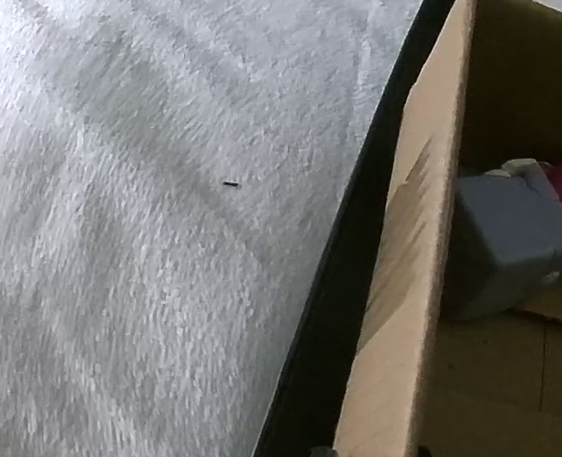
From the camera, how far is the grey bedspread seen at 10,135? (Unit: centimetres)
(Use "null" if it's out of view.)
24.9 cm

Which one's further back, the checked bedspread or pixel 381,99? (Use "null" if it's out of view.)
null

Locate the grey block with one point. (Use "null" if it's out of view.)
513,242

